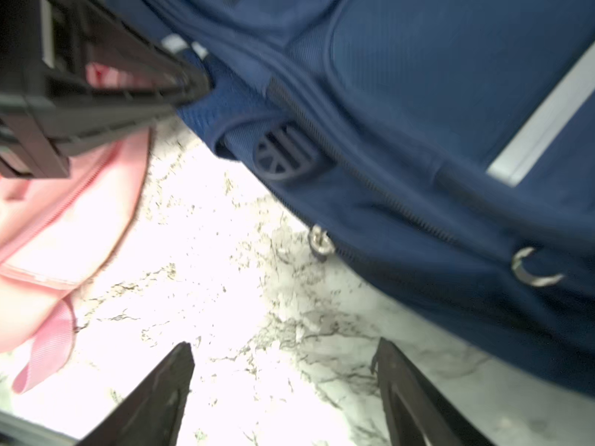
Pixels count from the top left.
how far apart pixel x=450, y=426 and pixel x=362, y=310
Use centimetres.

8.1 cm.

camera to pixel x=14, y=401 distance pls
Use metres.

0.216 m.

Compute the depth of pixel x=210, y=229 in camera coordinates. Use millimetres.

181 mm.

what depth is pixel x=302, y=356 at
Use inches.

5.8 in.

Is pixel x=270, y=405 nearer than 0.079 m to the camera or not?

No.

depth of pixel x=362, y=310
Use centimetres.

14.3 cm.

